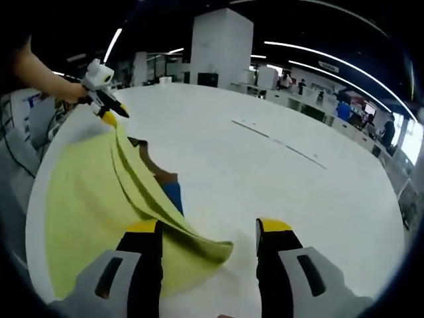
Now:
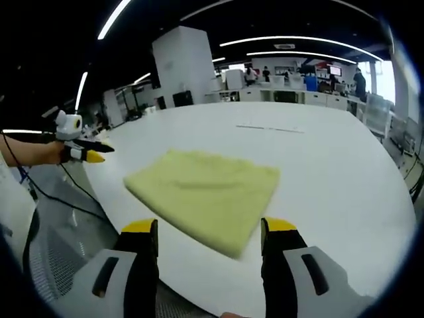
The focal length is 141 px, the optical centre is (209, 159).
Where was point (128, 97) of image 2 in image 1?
[158, 65]
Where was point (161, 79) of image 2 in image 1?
[193, 56]
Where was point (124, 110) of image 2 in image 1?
[151, 75]
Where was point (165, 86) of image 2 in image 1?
[195, 63]
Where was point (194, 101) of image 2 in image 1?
[218, 85]
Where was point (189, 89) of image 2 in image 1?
[217, 72]
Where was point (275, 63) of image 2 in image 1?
[313, 80]
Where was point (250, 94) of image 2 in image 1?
[278, 98]
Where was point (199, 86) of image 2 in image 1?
[228, 73]
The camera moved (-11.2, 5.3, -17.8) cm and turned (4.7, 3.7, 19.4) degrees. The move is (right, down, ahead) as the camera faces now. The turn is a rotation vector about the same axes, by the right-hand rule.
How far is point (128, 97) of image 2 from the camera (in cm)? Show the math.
In image 1: (158, 65)
Lens distortion: too large to triangulate
Depth ≈ 558.1 cm
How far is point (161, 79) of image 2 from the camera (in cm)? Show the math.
In image 1: (193, 56)
Lens distortion: too large to triangulate
Depth ≈ 300.8 cm
